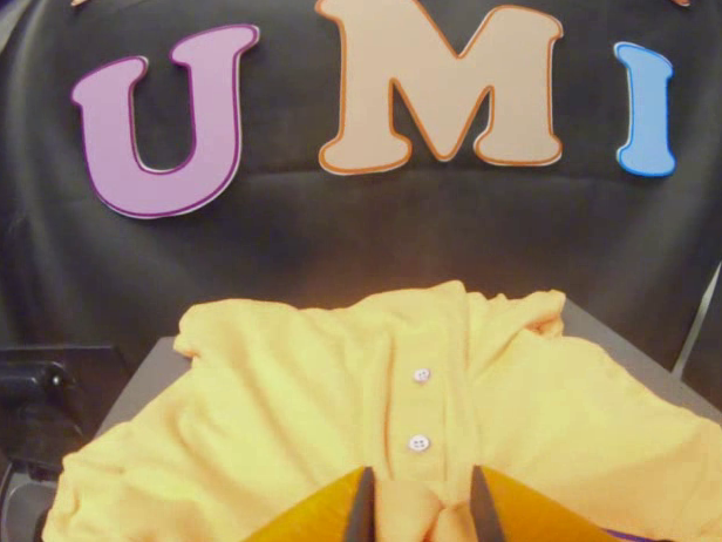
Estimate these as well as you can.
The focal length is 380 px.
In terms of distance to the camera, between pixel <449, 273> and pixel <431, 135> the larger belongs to pixel <449, 273>.
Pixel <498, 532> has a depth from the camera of 0.07 m.
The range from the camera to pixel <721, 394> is 0.63 m.
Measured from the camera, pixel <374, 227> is 0.54 m away.
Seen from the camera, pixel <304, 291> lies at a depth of 0.57 m.
